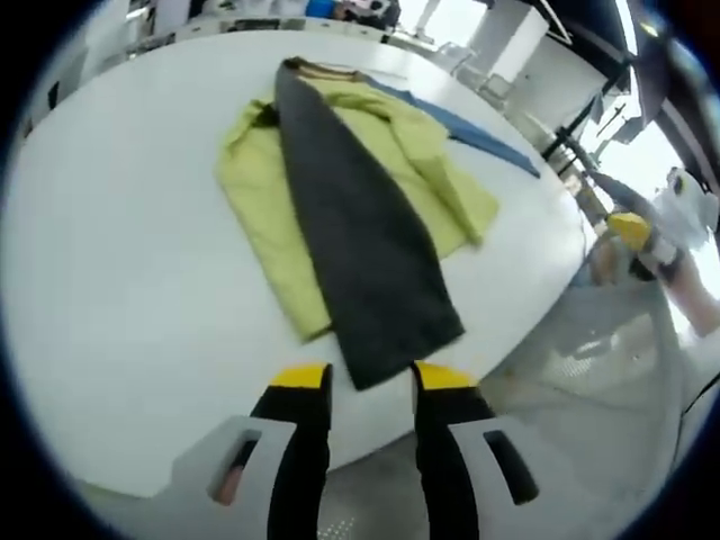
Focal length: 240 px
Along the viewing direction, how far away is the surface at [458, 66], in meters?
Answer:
The depth is 1.702 meters.
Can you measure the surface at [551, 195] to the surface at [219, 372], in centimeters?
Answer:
Around 62.2 centimeters, point to point.
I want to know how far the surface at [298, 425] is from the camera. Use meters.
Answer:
It's 0.062 meters away.
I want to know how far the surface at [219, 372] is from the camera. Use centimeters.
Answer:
Roughly 9.8 centimeters.
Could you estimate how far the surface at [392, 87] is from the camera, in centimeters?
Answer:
It's 38.0 centimeters away.
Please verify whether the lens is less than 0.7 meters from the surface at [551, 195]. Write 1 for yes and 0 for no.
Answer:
1
